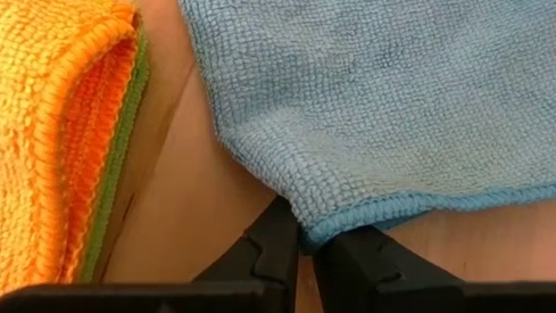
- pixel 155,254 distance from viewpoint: 87 millimeters.
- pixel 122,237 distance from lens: 85 millimeters.
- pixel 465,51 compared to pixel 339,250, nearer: Pixel 339,250.
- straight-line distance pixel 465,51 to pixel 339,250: 81 millimeters.
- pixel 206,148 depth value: 92 millimeters.
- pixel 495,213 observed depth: 110 millimeters.
